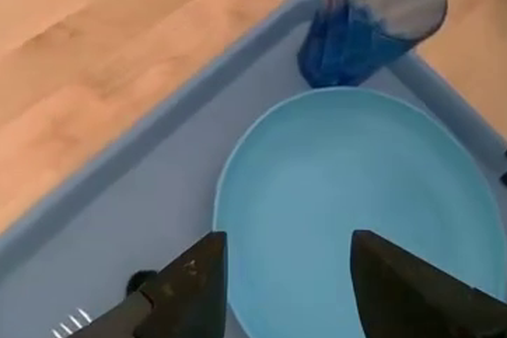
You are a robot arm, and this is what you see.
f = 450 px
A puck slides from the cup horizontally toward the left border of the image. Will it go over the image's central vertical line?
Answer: Yes
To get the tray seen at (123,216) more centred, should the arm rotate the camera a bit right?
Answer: No
